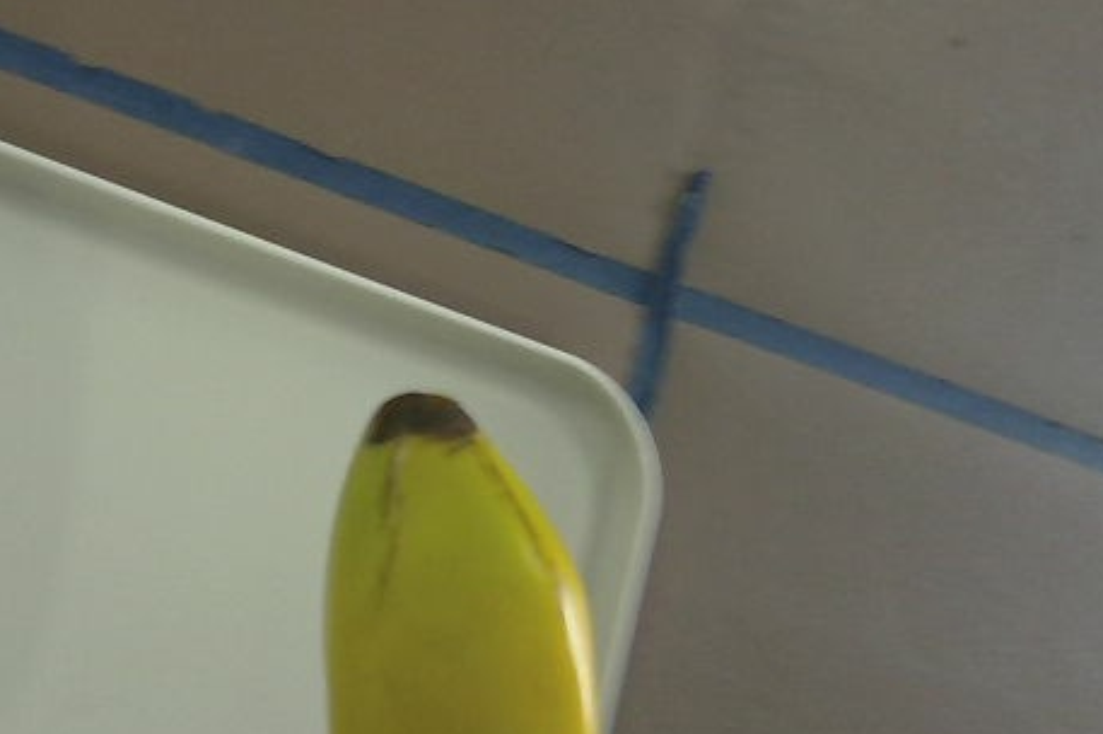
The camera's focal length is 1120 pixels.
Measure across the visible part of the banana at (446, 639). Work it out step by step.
True span: about 3.2 cm
Opposite edges: (328, 644), (590, 633)
Apparent span = sqrt((590 - 328)^2 + (644 - 633)^2) = 262 px
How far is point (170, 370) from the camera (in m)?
0.278
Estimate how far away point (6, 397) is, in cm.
26.8
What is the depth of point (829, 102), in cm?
33.2
